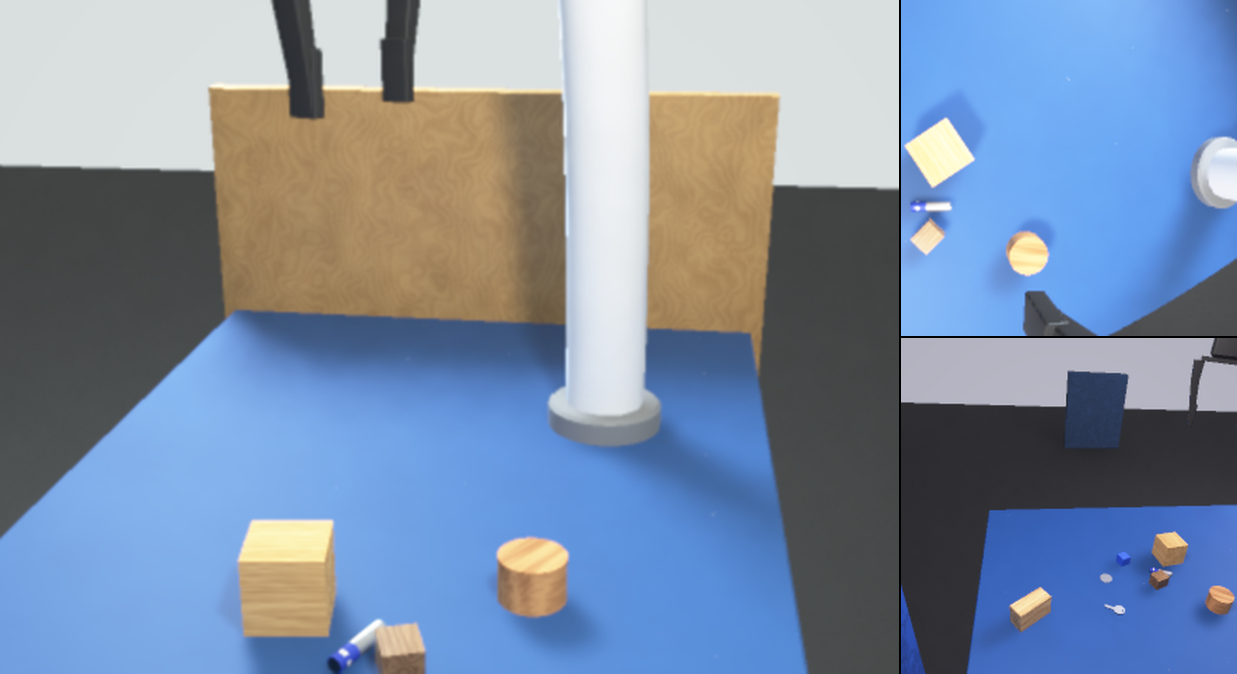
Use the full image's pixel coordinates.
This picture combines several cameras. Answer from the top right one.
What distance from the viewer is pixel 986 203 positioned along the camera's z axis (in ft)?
1.460

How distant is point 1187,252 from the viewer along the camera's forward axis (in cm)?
52.3

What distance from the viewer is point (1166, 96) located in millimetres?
501

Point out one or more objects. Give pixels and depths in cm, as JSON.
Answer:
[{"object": "cylinder", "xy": [1025, 252], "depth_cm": 43.1}, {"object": "block", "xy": [939, 153], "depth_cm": 38.0}, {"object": "battery", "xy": [930, 207], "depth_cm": 41.7}]

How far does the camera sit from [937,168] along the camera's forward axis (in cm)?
38.1

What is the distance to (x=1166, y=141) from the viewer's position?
0.503 m
